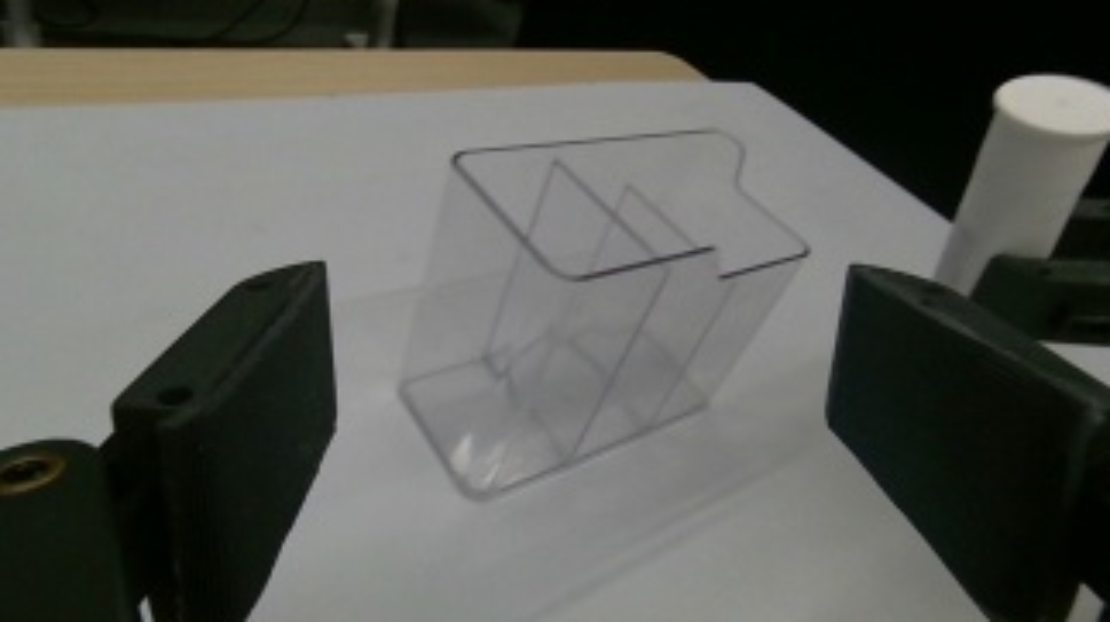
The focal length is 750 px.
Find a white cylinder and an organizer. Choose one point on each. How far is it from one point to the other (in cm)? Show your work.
White cylinder: pixel (1060, 115), depth ≈ 17.2 cm
Organizer: pixel (513, 390), depth ≈ 22.3 cm
Offset in the image plane ≈ 14.6 cm
Depth offset = 22.3 − 17.2 = 5.1 cm
Total distance = √(offset in the image plane² + depth offset²) = √(14.6² + 5.1²) = 15.5 cm
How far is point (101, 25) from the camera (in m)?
1.548
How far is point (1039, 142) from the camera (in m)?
0.172
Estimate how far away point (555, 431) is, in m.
0.251
